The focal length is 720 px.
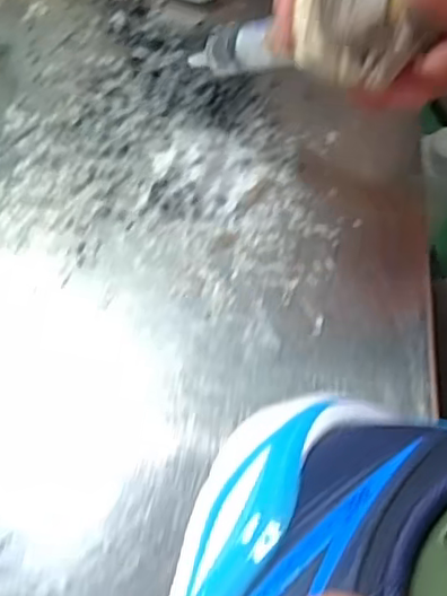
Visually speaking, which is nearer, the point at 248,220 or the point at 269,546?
the point at 269,546

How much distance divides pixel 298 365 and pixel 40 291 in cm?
11.8

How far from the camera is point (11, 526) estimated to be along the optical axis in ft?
0.905

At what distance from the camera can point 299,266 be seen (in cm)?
32.1

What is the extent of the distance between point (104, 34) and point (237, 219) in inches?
5.10

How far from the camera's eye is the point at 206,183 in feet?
1.076

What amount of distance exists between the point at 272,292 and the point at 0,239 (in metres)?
0.125

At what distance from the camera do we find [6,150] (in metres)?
0.343

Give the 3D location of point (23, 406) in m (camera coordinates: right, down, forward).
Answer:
(-0.083, 0.045, 0.301)

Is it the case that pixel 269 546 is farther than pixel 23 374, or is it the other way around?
pixel 23 374

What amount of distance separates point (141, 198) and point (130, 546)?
0.152 meters

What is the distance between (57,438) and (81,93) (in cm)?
17.1

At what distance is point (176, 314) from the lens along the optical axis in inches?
12.36

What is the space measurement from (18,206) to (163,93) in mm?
89

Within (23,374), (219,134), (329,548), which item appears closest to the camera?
(329,548)

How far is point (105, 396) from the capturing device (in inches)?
11.90

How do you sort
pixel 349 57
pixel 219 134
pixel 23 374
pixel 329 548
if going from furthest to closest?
pixel 219 134 → pixel 23 374 → pixel 349 57 → pixel 329 548

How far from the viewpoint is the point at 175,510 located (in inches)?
11.04

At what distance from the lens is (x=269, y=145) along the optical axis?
0.347 metres

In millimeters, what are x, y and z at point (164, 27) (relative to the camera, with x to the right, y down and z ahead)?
(-31, -142, 376)

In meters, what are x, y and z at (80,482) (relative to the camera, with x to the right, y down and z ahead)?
(-0.056, 0.073, 0.286)

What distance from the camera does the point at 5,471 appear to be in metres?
0.288

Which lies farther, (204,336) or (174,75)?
(174,75)
